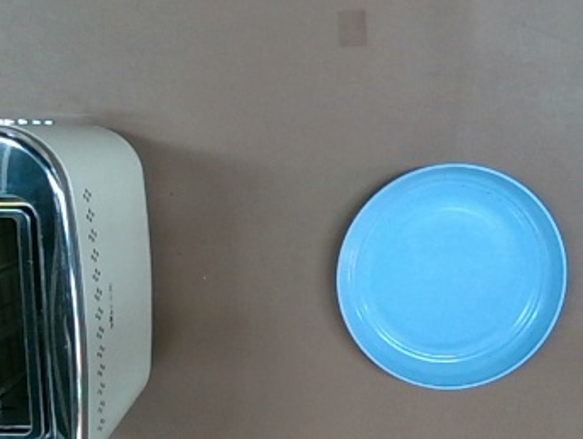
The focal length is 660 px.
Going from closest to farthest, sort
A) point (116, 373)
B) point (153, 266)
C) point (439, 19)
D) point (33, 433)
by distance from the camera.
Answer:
point (33, 433)
point (116, 373)
point (439, 19)
point (153, 266)

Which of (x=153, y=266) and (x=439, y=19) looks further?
(x=153, y=266)

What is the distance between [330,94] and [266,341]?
22.5cm

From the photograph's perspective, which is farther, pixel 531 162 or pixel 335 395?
pixel 335 395

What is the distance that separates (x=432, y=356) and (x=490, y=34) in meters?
0.283

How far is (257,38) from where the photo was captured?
1.832 ft

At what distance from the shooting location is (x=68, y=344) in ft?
1.375

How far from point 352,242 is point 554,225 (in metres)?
0.173

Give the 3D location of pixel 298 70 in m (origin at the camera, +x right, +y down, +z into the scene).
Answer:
(0.007, -0.125, 0.560)

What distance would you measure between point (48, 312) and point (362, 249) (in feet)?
0.859

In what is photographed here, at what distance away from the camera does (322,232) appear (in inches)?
22.78

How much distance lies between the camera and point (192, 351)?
1.968 feet

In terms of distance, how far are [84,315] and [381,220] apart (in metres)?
0.258

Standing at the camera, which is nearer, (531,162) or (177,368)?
(531,162)

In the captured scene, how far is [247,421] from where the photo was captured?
0.607 metres

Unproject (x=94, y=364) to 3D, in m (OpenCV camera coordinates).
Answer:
(-0.129, 0.096, 0.440)

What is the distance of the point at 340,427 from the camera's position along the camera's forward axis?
1.980 feet

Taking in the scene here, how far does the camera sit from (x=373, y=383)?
596 millimetres

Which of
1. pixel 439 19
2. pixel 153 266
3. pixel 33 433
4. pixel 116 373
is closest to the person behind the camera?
pixel 33 433

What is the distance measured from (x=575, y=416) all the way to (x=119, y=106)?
19.50 inches

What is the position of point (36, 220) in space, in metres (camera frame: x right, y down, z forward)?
(-0.152, 0.001, 0.405)

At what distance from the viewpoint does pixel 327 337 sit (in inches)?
23.31

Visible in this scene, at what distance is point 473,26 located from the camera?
1.795ft
